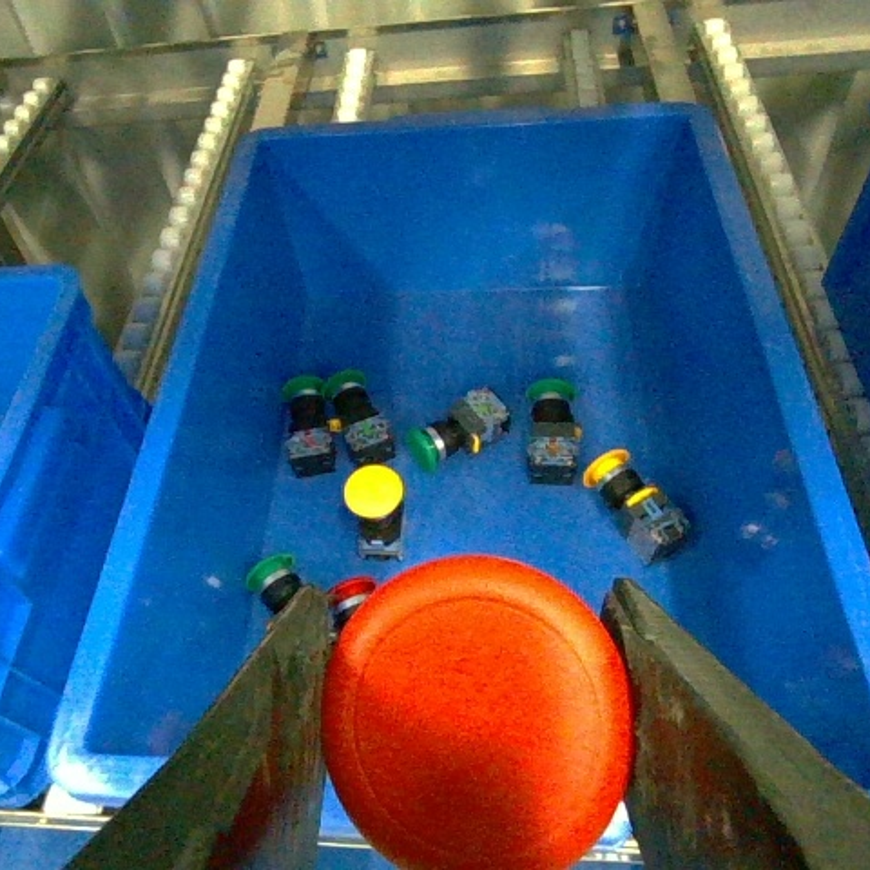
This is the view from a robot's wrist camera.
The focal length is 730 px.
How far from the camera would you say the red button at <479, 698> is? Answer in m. 0.084 m.
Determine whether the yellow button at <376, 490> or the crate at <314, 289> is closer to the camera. The yellow button is closer to the camera.
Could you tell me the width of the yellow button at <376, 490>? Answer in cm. That'd be about 3.8 cm.
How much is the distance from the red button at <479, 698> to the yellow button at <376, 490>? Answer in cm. My estimate is 39.1 cm.
